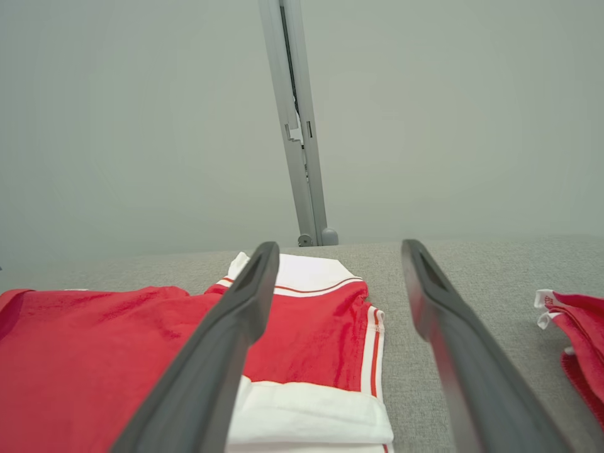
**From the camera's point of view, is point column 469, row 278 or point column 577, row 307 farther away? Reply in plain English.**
Looking at point column 577, row 307 and point column 469, row 278, the one further back is point column 469, row 278.

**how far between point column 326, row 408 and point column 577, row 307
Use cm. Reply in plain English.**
Point column 326, row 408 and point column 577, row 307 are 18.4 cm apart.

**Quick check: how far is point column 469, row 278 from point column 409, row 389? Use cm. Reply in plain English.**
Point column 469, row 278 and point column 409, row 389 are 15.8 cm apart.

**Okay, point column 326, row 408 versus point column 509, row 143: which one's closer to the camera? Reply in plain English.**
The nearer to the camera, of point column 326, row 408 and point column 509, row 143, is point column 326, row 408.

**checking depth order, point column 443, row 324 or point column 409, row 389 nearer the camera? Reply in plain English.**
Of point column 443, row 324 and point column 409, row 389, the shallower in depth is point column 443, row 324.

